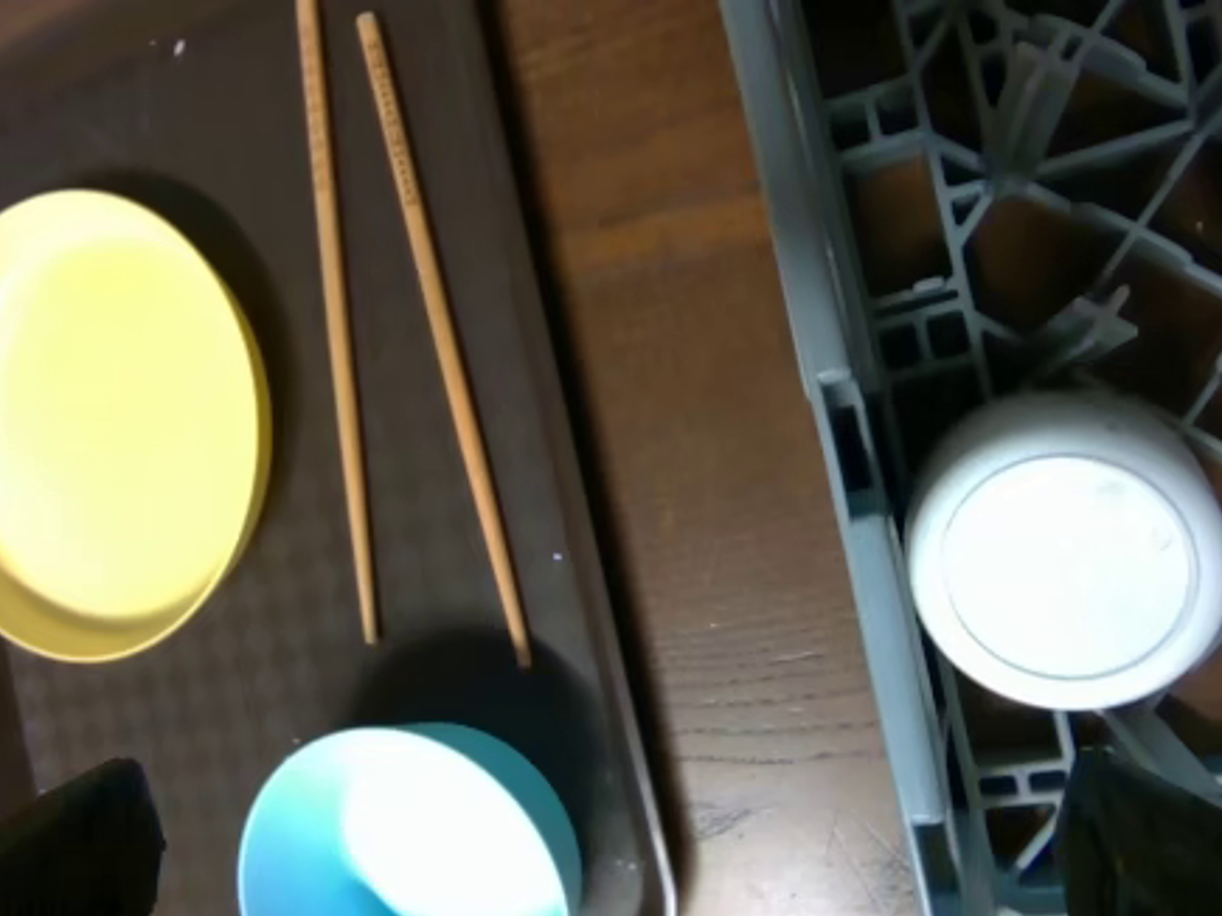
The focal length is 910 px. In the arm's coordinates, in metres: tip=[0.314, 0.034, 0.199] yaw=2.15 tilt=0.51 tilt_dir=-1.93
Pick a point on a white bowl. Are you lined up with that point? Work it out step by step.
White bowl: at (1068, 552)
Going straight down, the gripper lands at: (798, 600)
Offset right in the image ≈ 0.061 m
Offset up in the image ≈ 0.025 m
Image right, in the arm's axes = (cos(yaw), sin(yaw)) = (cos(2.15), sin(2.15)) = (-0.547, 0.837)
Image up, in the arm's axes = (-sin(yaw), cos(yaw)) = (-0.837, -0.547)
Move = offset right × image right + offset up × image up = 0.061 × (-0.547, 0.837) + 0.025 × (-0.837, -0.547) = (-0.054, 0.037) m
Target = tip + move = (0.314, 0.034) + (-0.054, 0.037) = (0.260, 0.071) m
Distance to move = √((-0.054)² + 0.037²) = 0.065 m
Lined up (within 0.02 m)? 0.065 ≥ 0.02, so no
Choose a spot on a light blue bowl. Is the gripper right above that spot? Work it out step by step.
Light blue bowl: at (408, 861)
Going straight down, the gripper lands at: (798, 600)
Offset right in the image ≈ -0.141 m
Offset up in the image ≈ -0.104 m
Image right, in the arm's axes = (cos(yaw), sin(yaw)) = (cos(2.15), sin(2.15)) = (-0.547, 0.837)
Image up, in the arm's axes = (-sin(yaw), cos(yaw)) = (-0.837, -0.547)
Move = offset right × image right + offset up × image up = -0.141 × (-0.547, 0.837) + (-0.104) × (-0.837, -0.547) = (0.164, -0.061) m
Target = tip + move = (0.314, 0.034) + (0.164, -0.061) = (0.478, -0.027) m
Distance to move = √(0.164² + (-0.061)²) = 0.175 m
Lined up (within 0.02 m)? 0.175 ≥ 0.02, so no
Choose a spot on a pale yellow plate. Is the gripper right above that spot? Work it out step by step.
Pale yellow plate: at (82, 369)
Going straight down, the gripper lands at: (798, 600)
Offset right in the image ≈ -0.288 m
Offset up in the image ≈ 0.083 m
Image right, in the arm's axes = (cos(yaw), sin(yaw)) = (cos(2.15), sin(2.15)) = (-0.547, 0.837)
Image up, in the arm's axes = (-sin(yaw), cos(yaw)) = (-0.837, -0.547)
Move = offset right × image right + offset up × image up = -0.288 × (-0.547, 0.837) + 0.083 × (-0.837, -0.547) = (0.088, -0.286) m
Target = tip + move = (0.314, 0.034) + (0.088, -0.286) = (0.402, -0.252) m
Distance to move = √(0.088² + (-0.286)²) = 0.299 m
Lined up (within 0.02 m)? 0.299 ≥ 0.02, so no
